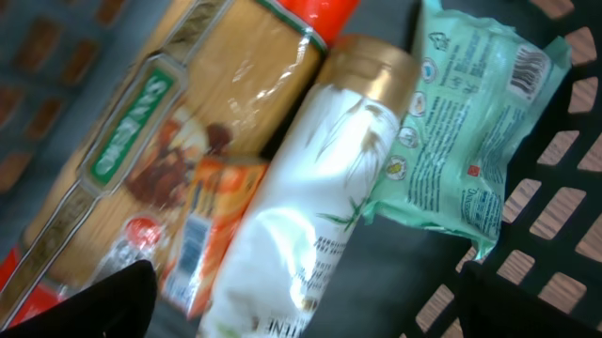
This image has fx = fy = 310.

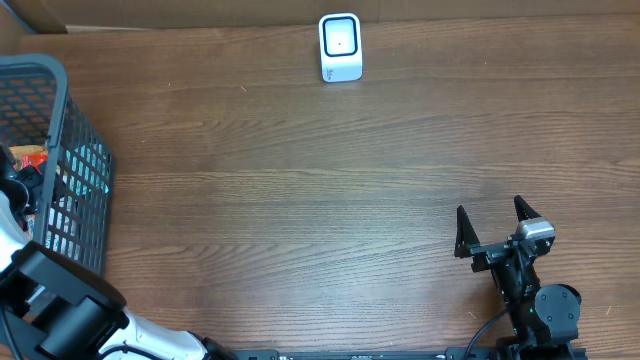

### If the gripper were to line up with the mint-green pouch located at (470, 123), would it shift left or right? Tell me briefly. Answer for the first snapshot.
Right, that's it.

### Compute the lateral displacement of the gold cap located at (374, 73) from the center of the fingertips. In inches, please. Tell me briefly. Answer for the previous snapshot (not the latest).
Close to 1.3 inches right.

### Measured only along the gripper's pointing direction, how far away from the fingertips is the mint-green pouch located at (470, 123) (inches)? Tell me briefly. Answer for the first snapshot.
Close to 3.0 inches.

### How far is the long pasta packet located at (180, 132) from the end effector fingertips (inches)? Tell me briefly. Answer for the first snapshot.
4.0 inches from the fingertips.

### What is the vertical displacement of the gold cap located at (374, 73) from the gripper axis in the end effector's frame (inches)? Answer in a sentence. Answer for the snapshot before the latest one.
It's 2.0 inches up.

